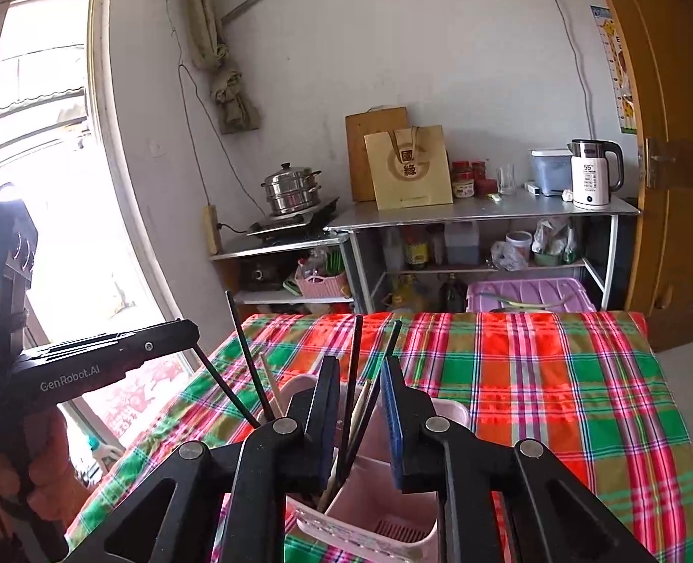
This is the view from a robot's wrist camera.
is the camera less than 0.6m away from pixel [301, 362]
yes
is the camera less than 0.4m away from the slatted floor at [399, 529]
yes
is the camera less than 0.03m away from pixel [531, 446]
no
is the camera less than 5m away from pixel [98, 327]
yes
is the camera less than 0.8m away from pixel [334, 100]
no
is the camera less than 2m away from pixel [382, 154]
yes
